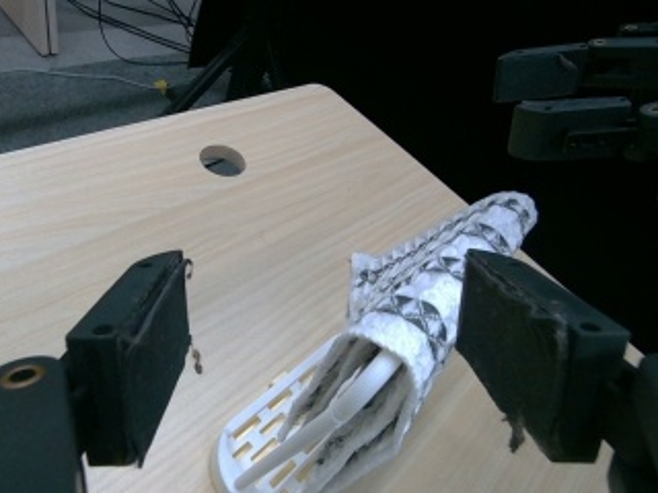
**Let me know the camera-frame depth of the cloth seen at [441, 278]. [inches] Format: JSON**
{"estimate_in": 6.8}

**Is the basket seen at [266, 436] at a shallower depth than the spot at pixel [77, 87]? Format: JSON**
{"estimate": true}

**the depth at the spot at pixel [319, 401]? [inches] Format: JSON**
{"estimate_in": 7.1}

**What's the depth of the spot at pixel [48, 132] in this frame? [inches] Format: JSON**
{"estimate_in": 48.2}

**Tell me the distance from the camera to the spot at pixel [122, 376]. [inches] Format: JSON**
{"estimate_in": 2.5}

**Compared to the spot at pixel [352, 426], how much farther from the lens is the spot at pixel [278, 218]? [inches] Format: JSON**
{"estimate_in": 10.6}

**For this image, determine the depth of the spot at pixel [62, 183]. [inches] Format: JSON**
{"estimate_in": 14.5}

